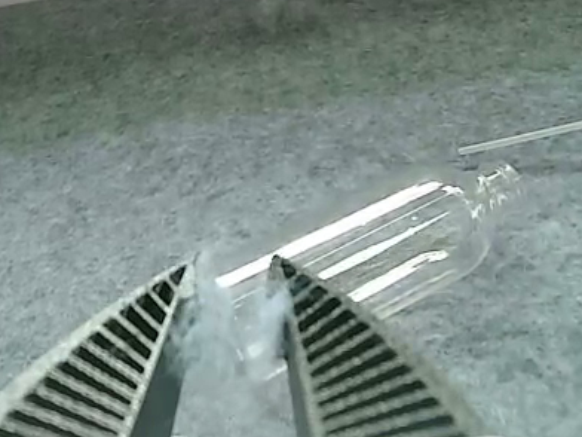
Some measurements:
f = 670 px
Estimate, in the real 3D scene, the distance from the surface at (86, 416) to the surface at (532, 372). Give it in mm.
166 mm.

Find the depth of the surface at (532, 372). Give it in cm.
22.2 cm.

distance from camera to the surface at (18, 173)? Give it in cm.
33.0 cm.

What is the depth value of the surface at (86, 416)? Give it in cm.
9.4 cm.

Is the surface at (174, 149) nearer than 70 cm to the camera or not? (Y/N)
Y.

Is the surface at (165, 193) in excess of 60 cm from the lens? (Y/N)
N.

